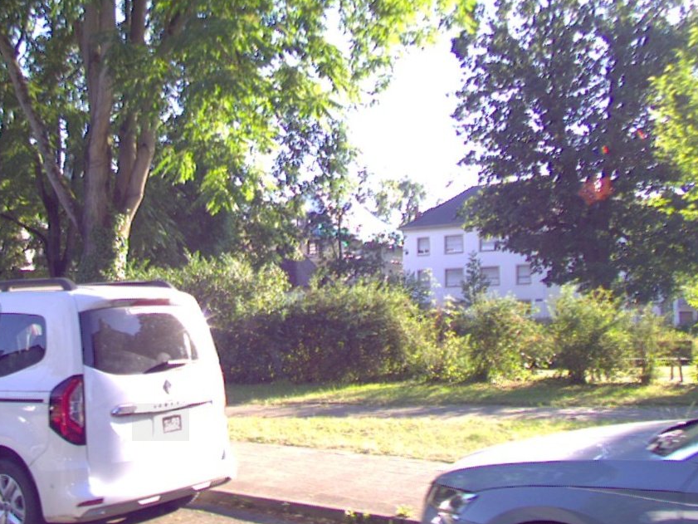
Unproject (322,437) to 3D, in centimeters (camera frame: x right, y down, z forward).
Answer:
(-33, 199, 973)

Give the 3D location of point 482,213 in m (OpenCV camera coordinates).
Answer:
(9.00, -3.21, 60.95)

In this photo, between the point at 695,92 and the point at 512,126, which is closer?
the point at 695,92

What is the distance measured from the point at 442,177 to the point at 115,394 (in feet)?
192

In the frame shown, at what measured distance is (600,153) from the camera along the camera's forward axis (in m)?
58.6

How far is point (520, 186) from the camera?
54236mm

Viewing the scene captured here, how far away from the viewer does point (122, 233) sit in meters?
18.5

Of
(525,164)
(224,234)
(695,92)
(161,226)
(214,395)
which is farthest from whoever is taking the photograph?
(525,164)

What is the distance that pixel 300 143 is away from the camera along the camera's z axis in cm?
2761

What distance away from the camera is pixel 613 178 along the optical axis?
57.4 metres

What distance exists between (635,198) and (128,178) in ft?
169

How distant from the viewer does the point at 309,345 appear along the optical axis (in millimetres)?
17339

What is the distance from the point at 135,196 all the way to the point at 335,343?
229 inches

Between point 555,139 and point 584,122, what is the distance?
190cm

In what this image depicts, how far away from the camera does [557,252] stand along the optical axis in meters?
55.3

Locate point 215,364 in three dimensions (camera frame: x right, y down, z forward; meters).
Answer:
(-1.02, 0.76, 6.19)

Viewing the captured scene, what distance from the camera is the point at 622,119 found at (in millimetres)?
49841

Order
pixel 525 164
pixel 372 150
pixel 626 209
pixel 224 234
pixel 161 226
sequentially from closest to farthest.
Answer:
pixel 161 226 < pixel 372 150 < pixel 224 234 < pixel 525 164 < pixel 626 209

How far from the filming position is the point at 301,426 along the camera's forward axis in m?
10.8

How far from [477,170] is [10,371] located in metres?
59.2

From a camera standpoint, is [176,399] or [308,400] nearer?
[176,399]

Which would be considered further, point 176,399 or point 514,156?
point 514,156

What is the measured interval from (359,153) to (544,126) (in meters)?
30.8
